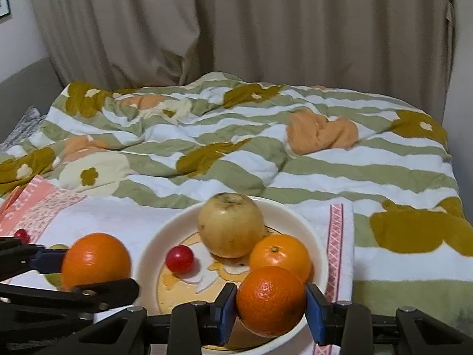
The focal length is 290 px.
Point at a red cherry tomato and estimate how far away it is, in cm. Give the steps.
Position in the image: (179, 259)
Opposite edges: (170, 249), (191, 272)
Apparent size = sqrt((191 - 170)**2 + (272 - 249)**2) = 31 px
Actual size ~ 3.3 cm
Distance = focal length * actual size / apparent size = 290 * 3.3 / 31 = 30.9 cm
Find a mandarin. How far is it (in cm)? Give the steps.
Position in the image: (280, 256)
Opposite edges: (253, 248), (312, 263)
Apparent size = sqrt((312 - 253)**2 + (263 - 248)**2) = 61 px
Actual size ~ 5.8 cm
Distance = focal length * actual size / apparent size = 290 * 5.8 / 61 = 27.6 cm
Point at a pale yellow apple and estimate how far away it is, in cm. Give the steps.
Position in the image: (230, 224)
Opposite edges: (207, 249), (252, 200)
Apparent size = sqrt((252 - 207)**2 + (249 - 200)**2) = 67 px
Actual size ~ 7.1 cm
Distance = focal length * actual size / apparent size = 290 * 7.1 / 67 = 30.7 cm
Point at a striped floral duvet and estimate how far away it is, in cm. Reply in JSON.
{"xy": [245, 149], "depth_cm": 75.7}
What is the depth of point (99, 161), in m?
0.798
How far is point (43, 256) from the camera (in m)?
0.168
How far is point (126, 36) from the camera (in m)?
1.099
